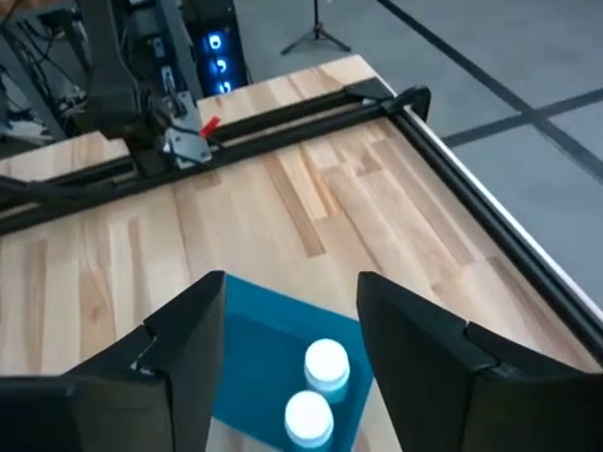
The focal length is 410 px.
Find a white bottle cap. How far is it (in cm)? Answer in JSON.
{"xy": [309, 416], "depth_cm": 31.9}
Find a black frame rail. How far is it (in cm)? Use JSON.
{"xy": [53, 199], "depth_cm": 57.5}
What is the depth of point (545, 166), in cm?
164.7
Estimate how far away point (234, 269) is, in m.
0.503
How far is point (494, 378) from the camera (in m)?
0.057
